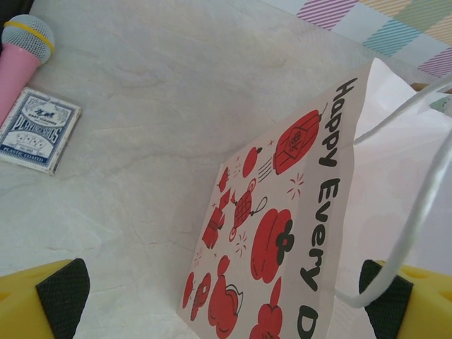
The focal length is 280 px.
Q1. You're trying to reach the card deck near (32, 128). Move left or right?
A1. left

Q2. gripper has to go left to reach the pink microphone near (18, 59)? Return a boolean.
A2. true

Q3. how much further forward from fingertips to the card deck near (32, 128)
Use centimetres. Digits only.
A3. 24.0

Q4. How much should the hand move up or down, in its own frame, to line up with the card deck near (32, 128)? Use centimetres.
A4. down by 2.4

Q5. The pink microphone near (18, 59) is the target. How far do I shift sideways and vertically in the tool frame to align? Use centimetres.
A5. left by 23.4; up by 4.9

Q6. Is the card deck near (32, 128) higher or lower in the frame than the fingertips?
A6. higher

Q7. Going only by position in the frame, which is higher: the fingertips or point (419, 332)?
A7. the fingertips

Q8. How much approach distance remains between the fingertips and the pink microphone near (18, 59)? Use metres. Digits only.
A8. 0.271

